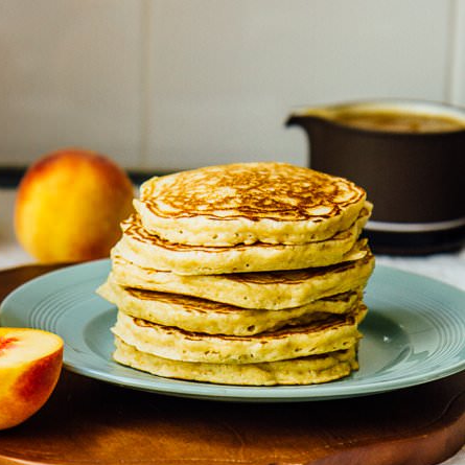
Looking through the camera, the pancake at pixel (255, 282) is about 665 millimeters away.
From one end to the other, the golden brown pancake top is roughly 101 millimeters.
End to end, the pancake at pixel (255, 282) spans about 110 millimeters.
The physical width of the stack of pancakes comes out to 118 millimeters.
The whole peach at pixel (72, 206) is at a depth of 928 millimeters.
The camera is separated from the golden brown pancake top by 696 millimeters.
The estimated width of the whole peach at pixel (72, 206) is 70 millimeters.
